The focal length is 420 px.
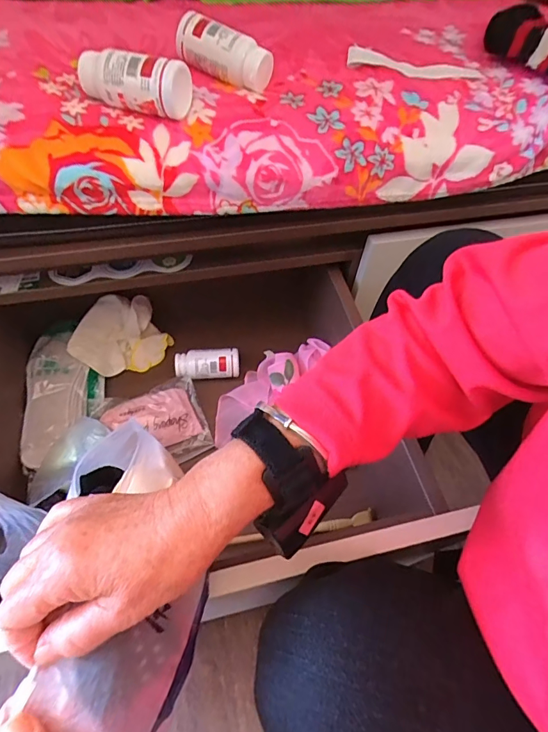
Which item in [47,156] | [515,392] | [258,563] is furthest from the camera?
[47,156]

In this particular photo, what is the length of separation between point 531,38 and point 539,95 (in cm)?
9.1

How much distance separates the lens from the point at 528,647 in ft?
0.77

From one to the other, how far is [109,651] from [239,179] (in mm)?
418

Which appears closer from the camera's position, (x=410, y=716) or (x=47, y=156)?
(x=410, y=716)

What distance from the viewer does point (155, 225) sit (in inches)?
19.01

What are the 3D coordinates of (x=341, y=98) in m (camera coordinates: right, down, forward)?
(0.077, -0.304, 0.476)

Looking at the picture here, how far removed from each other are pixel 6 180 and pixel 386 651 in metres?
0.49

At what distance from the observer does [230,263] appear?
56.5 centimetres

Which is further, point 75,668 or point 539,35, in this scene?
point 539,35

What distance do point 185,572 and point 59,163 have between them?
382 millimetres

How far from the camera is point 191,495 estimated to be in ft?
0.80

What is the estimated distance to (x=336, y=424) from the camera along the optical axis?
0.26 m

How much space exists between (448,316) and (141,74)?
377mm

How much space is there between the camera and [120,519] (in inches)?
9.30

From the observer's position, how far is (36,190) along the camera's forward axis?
15.87 inches

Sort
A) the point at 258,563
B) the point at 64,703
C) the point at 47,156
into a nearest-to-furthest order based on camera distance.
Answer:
1. the point at 64,703
2. the point at 258,563
3. the point at 47,156

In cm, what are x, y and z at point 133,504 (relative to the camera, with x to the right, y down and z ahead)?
(-8.3, 8.2, 24.8)

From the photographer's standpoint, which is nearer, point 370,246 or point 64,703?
point 64,703

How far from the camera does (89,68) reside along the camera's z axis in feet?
1.36

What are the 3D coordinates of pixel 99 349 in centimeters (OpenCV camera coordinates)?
(-29.4, -2.8, 70.6)

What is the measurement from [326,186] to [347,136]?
0.188 ft

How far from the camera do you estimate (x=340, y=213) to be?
508 millimetres
